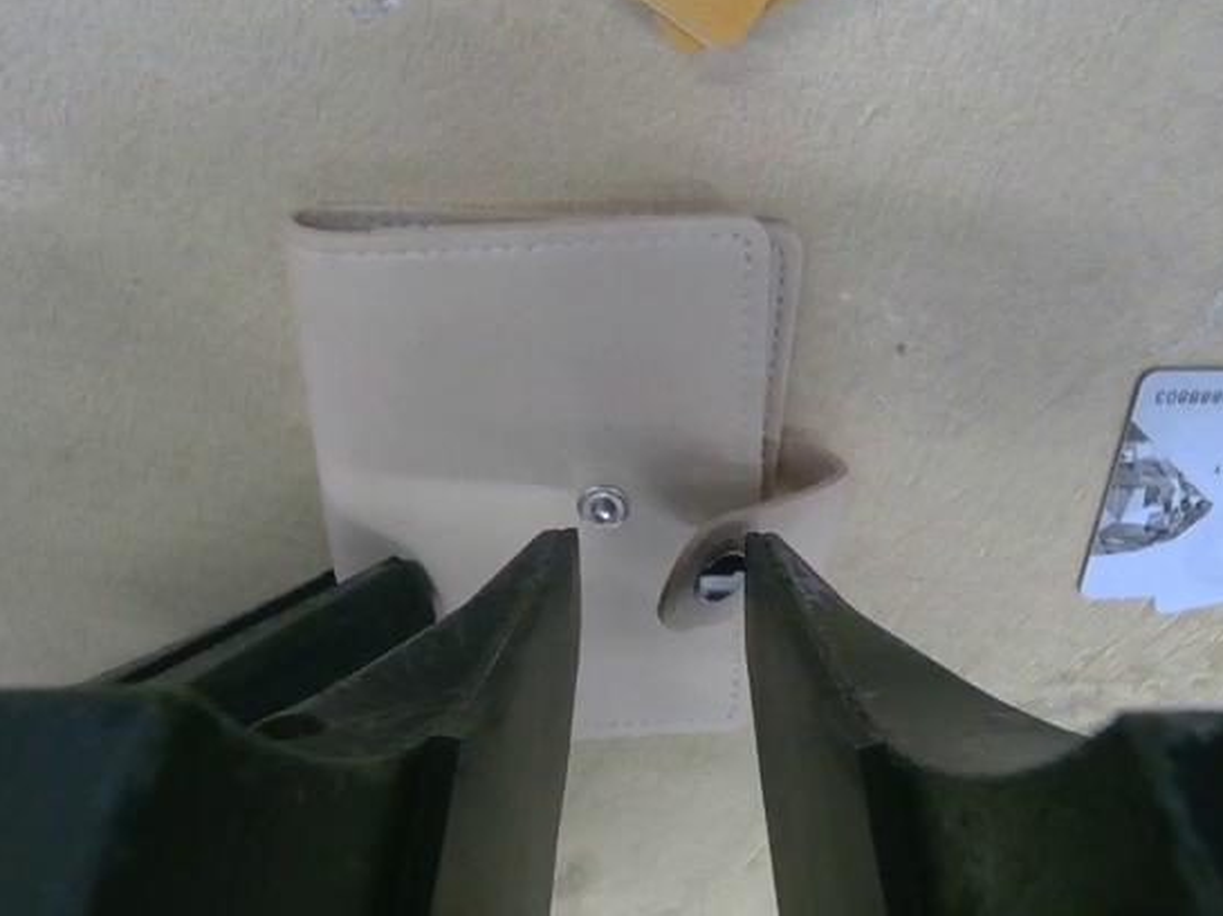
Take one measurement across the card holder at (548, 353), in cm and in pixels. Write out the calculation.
Actual span ~ 9.4 cm
Edge pixels: (319, 472), (844, 472)
Apparent span = 844 - 319 = 525 px
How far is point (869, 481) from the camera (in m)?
0.187
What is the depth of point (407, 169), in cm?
15.1
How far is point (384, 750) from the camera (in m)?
0.063
